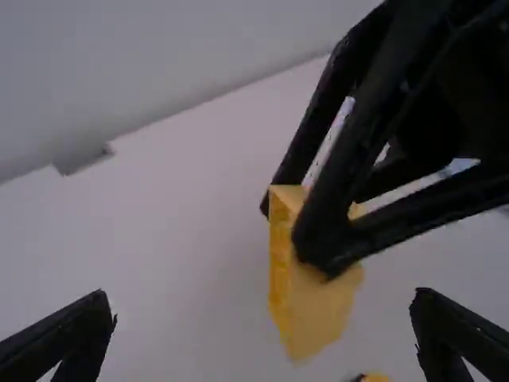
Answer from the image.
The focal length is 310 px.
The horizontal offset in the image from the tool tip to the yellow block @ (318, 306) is 0.7 inches right.
